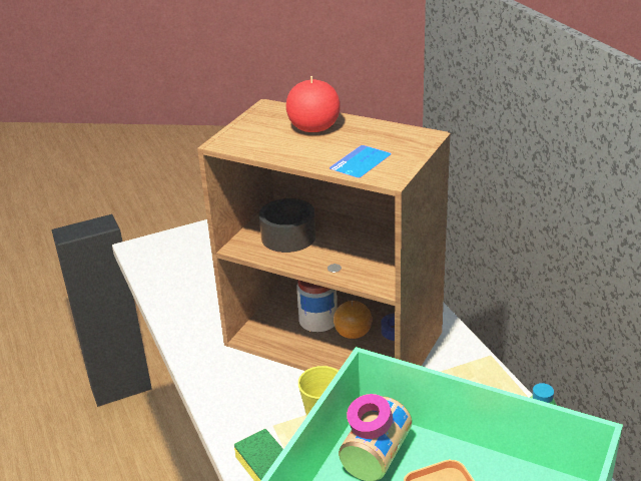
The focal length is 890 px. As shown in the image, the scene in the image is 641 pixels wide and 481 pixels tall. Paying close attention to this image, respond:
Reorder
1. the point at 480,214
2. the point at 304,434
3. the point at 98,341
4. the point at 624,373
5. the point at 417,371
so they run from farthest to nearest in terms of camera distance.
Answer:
1. the point at 98,341
2. the point at 480,214
3. the point at 624,373
4. the point at 417,371
5. the point at 304,434

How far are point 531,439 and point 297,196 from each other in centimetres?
57.5

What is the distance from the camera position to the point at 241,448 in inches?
52.01

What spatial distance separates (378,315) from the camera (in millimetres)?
1605

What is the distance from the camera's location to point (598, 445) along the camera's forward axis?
1232mm

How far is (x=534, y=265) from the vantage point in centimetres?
177.7

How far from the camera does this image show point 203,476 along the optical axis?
2.540 meters

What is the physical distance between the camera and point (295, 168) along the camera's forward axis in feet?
4.213

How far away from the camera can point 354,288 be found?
135.7cm

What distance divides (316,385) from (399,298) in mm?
210

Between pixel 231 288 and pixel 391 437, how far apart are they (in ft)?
1.339

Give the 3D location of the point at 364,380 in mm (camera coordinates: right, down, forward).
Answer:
(68, 218, 1381)

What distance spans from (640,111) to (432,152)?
349 millimetres

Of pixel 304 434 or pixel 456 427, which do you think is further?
pixel 456 427

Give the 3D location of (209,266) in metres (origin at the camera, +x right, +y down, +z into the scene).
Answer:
(-0.222, 0.051, 1.775)

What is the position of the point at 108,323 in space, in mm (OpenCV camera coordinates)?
(-635, 248, 2655)

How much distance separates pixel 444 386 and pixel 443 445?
0.333ft

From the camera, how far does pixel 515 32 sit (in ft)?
5.344

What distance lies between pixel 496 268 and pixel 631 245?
0.460m

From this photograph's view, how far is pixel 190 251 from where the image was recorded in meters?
1.823

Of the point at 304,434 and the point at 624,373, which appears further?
the point at 624,373

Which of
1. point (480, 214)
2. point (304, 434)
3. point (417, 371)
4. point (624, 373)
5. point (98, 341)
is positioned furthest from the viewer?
point (98, 341)
